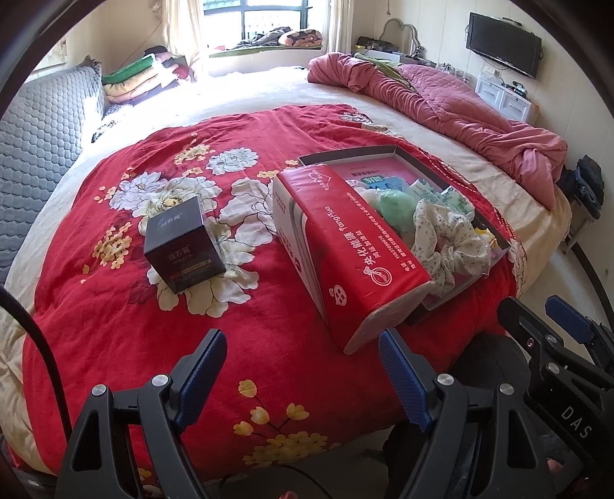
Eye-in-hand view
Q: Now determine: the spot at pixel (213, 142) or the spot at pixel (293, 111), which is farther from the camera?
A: the spot at pixel (293, 111)
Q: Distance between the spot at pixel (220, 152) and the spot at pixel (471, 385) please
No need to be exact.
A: 23 in
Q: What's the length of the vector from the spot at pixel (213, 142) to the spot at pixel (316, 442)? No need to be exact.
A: 23 in
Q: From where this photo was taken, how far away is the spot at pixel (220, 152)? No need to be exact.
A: 17 in
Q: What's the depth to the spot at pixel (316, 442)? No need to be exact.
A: 7 in
